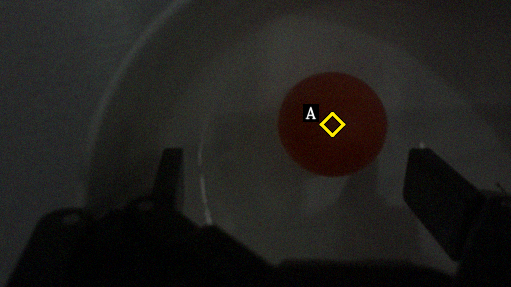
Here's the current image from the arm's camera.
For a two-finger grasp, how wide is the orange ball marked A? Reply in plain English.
A gripper closing on the orange ball marked A needs an opening of about 41 millimeters.
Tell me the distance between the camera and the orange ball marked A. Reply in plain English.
From where the picture was taken, the orange ball marked A is about 158 millimeters away.
